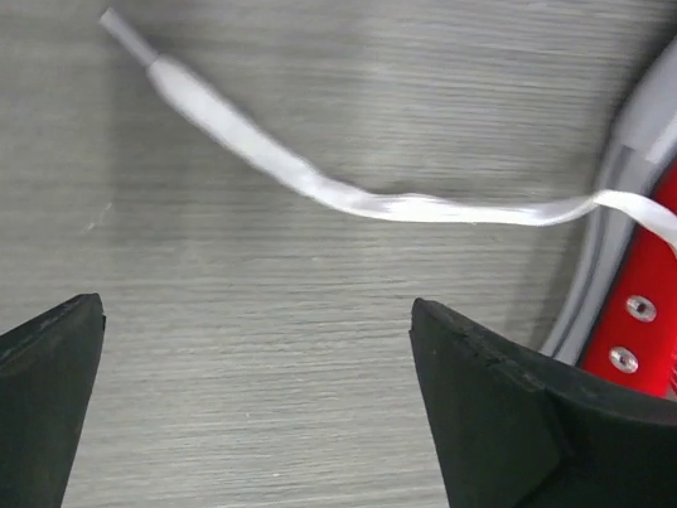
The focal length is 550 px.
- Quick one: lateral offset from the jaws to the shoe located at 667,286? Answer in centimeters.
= right 14.5
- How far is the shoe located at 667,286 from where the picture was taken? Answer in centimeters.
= 18.9
